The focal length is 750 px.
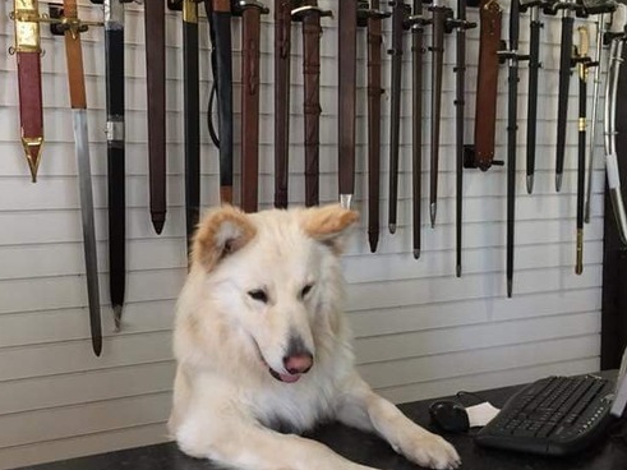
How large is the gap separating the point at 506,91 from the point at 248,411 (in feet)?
8.06

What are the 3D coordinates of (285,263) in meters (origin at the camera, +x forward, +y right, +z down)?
(1.63, -0.06, 0.06)

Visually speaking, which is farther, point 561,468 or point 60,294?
point 60,294

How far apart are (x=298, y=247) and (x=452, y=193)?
189 centimetres

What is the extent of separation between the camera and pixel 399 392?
3351 mm

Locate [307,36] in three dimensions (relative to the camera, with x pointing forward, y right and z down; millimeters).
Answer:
(2891, -26, -752)

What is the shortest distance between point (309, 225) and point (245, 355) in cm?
33

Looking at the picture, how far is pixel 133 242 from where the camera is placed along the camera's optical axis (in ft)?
8.97

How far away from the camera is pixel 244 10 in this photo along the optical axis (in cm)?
275

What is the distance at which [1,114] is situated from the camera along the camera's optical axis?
8.18ft

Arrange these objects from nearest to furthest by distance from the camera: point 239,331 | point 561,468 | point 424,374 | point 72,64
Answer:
point 561,468 < point 239,331 < point 72,64 < point 424,374

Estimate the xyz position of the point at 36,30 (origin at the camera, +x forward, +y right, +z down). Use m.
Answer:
(2.43, -0.90, -0.66)

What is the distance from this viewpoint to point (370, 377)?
129 inches

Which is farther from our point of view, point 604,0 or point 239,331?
point 604,0

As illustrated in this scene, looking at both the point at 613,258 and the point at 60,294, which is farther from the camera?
the point at 613,258

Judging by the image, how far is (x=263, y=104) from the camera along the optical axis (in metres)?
2.94

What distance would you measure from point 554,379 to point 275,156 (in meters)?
1.47

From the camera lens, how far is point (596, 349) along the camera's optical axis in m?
3.91

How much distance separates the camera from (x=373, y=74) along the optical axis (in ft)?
10.1

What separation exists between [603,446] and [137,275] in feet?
5.90

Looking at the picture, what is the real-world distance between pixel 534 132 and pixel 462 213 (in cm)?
50

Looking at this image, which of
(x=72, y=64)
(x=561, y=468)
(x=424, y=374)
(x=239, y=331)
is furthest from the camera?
(x=424, y=374)

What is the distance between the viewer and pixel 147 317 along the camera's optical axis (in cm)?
278
